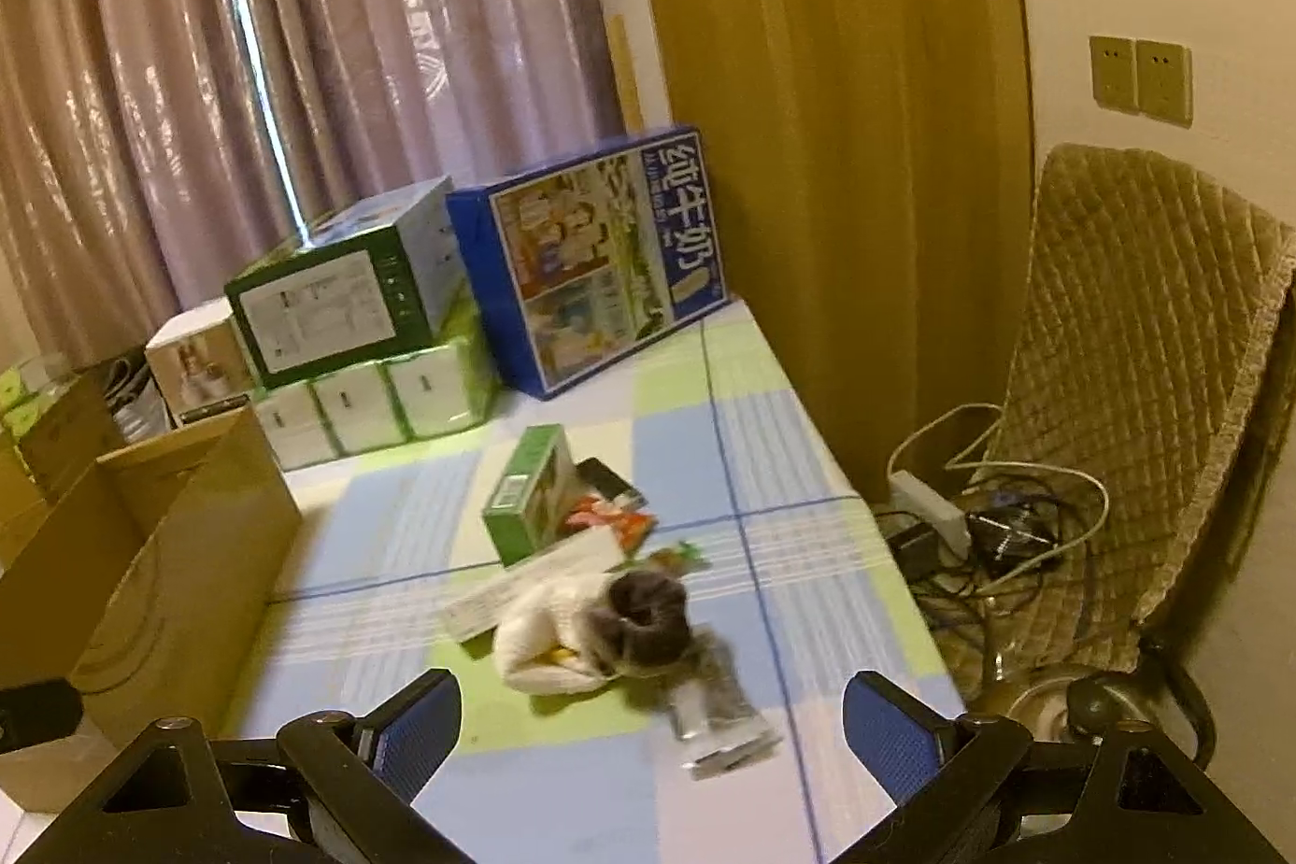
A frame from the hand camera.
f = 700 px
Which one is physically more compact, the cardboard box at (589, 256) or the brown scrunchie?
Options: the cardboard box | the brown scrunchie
the brown scrunchie
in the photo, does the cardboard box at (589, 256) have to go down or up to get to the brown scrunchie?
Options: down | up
down
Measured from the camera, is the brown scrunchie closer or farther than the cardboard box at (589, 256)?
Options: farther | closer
closer
